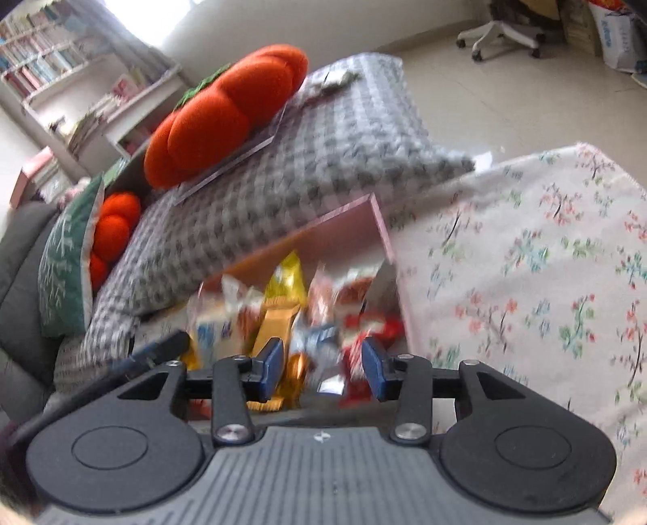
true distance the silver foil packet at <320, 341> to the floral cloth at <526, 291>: 17.0 centimetres
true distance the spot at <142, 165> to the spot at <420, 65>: 149.8 centimetres
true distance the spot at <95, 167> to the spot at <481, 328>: 159.6 centimetres
